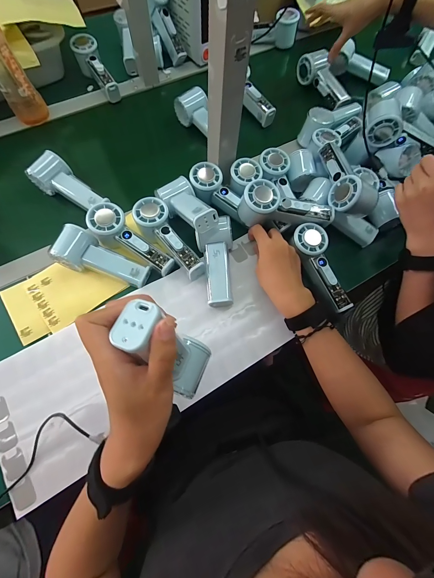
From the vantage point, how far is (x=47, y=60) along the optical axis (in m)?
0.562

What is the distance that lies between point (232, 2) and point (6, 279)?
1.673 feet

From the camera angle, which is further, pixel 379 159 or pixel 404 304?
pixel 379 159

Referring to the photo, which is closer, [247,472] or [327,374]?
[247,472]

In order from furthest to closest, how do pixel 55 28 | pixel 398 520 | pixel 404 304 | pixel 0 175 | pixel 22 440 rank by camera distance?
pixel 0 175 > pixel 55 28 > pixel 404 304 > pixel 22 440 > pixel 398 520

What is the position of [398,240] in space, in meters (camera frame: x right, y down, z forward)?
(0.330, -0.089, 0.461)

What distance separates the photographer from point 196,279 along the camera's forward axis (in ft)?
1.404

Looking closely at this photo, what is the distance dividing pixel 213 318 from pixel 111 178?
1109 mm

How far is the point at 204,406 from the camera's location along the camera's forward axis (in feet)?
1.416

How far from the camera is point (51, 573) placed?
0.252m

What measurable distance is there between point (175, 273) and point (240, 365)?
0.183 metres

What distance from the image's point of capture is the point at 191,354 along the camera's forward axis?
0.915ft

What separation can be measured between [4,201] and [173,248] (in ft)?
1.925

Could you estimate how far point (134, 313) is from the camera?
7.73 inches

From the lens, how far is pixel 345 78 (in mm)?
634

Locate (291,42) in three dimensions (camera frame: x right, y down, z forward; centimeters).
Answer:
(19.3, -63.7, 65.6)

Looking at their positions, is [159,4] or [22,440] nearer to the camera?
[22,440]

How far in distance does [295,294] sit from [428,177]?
0.246m

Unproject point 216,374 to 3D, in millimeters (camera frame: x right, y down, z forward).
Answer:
(-1, 128, 378)

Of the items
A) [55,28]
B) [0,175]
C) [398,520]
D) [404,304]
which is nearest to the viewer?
[398,520]

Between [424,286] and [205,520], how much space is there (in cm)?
42.8

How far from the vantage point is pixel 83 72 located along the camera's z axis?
59.9 centimetres

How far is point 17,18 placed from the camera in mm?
448
